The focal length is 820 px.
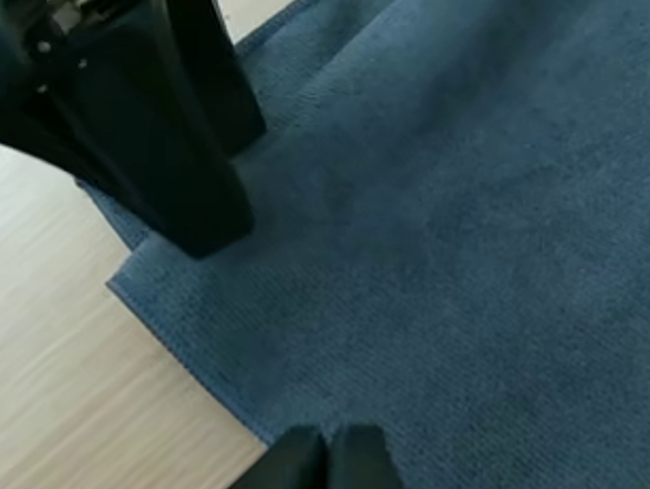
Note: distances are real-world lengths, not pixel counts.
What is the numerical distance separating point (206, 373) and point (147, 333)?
0.123 ft

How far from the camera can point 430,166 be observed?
294 millimetres

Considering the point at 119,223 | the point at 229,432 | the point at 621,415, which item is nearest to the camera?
the point at 621,415

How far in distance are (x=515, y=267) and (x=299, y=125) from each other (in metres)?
0.09

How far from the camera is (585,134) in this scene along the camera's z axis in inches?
11.47

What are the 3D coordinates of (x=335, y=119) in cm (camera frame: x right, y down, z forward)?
(0.4, -4.5, 29.9)

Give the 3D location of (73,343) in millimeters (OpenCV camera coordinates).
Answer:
(-85, 34, 294)

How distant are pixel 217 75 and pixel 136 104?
4.9cm

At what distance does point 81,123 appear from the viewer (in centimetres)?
22.2

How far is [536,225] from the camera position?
0.910 ft

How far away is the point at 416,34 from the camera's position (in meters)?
0.31

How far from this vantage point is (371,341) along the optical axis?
0.26 m

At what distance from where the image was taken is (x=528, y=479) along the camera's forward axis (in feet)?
0.77

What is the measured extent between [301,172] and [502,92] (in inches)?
3.29

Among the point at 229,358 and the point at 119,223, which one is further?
the point at 119,223

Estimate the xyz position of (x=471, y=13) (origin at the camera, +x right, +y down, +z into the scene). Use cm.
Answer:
(5.8, -9.1, 31.8)

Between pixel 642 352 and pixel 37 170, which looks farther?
pixel 37 170

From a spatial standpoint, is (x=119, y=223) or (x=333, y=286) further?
(x=119, y=223)

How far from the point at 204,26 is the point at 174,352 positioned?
103mm

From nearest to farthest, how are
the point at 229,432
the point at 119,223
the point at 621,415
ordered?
1. the point at 621,415
2. the point at 229,432
3. the point at 119,223

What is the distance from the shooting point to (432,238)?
11.01 inches

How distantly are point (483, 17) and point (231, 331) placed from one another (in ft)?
0.52

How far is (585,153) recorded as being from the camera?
0.29 m
